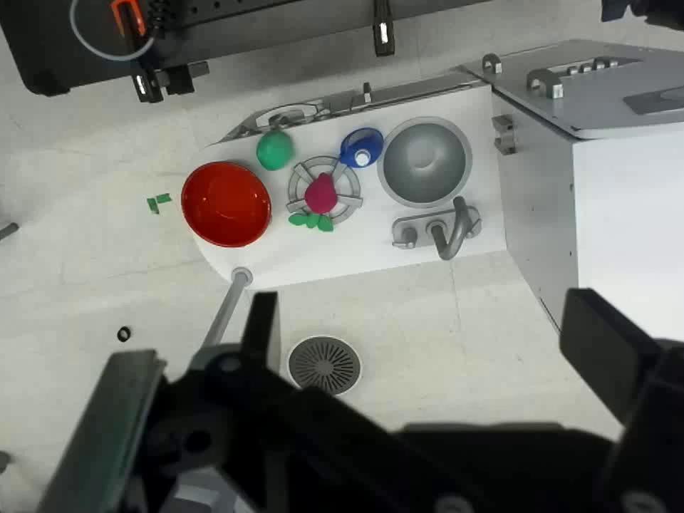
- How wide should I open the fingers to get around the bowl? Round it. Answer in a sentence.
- It measures about 16 cm.
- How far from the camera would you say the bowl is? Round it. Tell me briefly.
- 96 cm, roughly.
